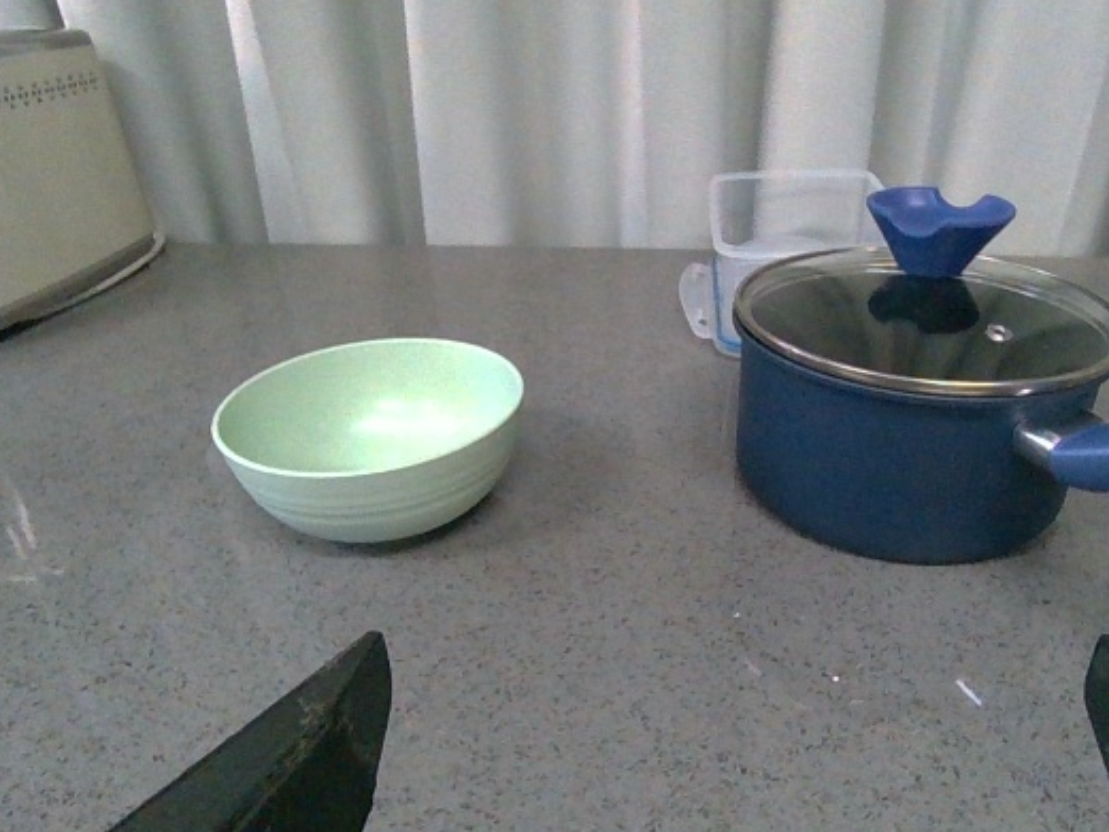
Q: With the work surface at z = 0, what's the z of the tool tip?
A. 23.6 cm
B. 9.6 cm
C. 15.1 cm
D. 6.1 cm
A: C.
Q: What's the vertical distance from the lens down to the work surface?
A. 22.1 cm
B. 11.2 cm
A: A.
